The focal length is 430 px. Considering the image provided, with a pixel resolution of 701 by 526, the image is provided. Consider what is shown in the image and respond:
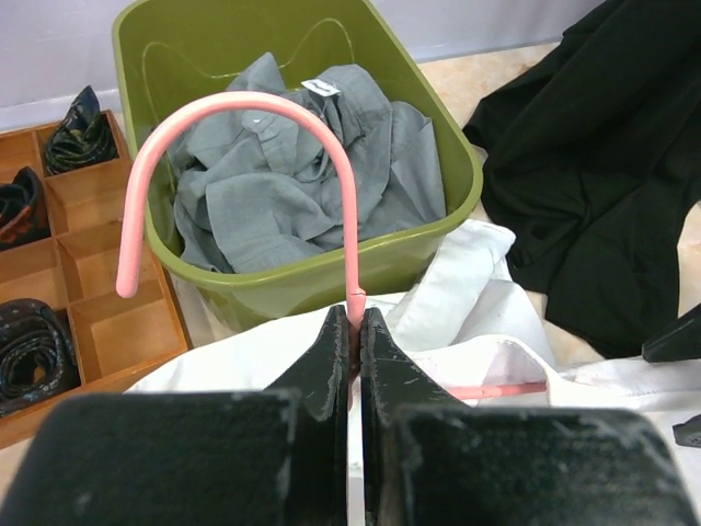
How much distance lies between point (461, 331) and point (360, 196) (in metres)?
0.177

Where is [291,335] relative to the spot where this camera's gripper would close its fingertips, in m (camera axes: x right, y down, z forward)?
(-0.056, 0.042, 0.214)

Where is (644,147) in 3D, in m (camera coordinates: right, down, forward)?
(0.322, -0.130, 0.472)

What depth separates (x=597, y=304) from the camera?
1.586ft

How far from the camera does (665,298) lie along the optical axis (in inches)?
19.58

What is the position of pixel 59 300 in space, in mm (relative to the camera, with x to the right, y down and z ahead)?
(-307, 38, 439)

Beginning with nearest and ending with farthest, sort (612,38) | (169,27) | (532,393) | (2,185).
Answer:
(532,393) < (612,38) < (2,185) < (169,27)

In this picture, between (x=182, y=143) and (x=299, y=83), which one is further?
(x=299, y=83)

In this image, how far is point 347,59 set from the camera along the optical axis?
1.778ft

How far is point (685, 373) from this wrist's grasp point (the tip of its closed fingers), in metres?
0.189

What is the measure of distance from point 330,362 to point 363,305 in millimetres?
37

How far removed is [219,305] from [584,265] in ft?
1.338

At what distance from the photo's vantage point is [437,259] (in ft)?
1.322

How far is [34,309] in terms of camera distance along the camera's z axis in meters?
0.365

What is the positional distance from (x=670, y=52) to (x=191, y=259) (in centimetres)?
44.6

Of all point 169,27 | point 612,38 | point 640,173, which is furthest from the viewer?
point 640,173

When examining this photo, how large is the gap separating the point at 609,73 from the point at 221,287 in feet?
1.267

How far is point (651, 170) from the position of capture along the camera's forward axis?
1.705 feet

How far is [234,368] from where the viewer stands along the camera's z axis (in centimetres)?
33.7

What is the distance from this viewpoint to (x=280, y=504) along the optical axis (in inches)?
1.28

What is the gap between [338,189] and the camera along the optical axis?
0.474m

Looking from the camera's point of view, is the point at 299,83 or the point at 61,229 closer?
the point at 61,229

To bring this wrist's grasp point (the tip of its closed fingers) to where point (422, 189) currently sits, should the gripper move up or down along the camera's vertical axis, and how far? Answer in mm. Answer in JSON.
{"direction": "up", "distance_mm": 93}

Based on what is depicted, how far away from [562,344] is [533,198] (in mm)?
182

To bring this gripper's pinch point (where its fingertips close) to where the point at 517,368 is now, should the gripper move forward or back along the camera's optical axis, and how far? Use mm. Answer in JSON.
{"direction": "forward", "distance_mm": 22}

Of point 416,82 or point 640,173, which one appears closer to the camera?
point 416,82

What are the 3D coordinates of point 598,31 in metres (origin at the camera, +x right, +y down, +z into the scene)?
(0.219, -0.210, 0.381)
